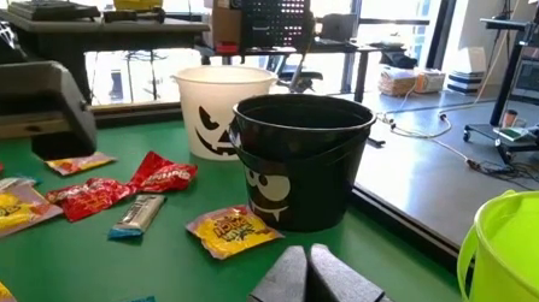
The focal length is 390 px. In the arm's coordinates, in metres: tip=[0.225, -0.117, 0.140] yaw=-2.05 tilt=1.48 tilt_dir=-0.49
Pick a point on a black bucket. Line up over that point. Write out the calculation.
Black bucket: at (306, 142)
Going straight down, the gripper lands: below the picture
Gap right in the picture ≈ 0.022 m
Gap up in the picture ≈ 0.247 m
Picture right, in the arm's axes = (cos(yaw), sin(yaw)) = (cos(-2.05), sin(-2.05)) = (-0.461, -0.887)
Picture up, in the arm's axes = (-sin(yaw), cos(yaw)) = (0.887, -0.461)
Move = gap right · picture right + gap up · picture up = 0.022 · (-0.461, -0.887) + 0.247 · (0.887, -0.461) = (0.209, -0.133) m
Target = tip + move = (0.225, -0.117) + (0.209, -0.133) = (0.434, -0.250) m
Length of the move = √(0.209² + (-0.133)²) = 0.248 m
Already lined up (within 0.02 m)? 0.248 ≥ 0.02, so no
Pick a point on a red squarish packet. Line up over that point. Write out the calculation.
Red squarish packet: at (162, 176)
Going straight down, the gripper lands: below the picture
Gap right in the picture ≈ -0.141 m
Gap up in the picture ≈ 0.363 m
Picture right, in the arm's axes = (cos(yaw), sin(yaw)) = (cos(-2.05), sin(-2.05)) = (-0.461, -0.887)
Picture up, in the arm's axes = (-sin(yaw), cos(yaw)) = (0.887, -0.461)
Move = gap right · picture right + gap up · picture up = -0.141 · (-0.461, -0.887) + 0.363 · (0.887, -0.461) = (0.387, -0.042) m
Target = tip + move = (0.225, -0.117) + (0.387, -0.042) = (0.612, -0.159) m
Length of the move = √(0.387² + (-0.042)²) = 0.389 m
Already lined up (within 0.02 m)? 0.389 ≥ 0.02, so no
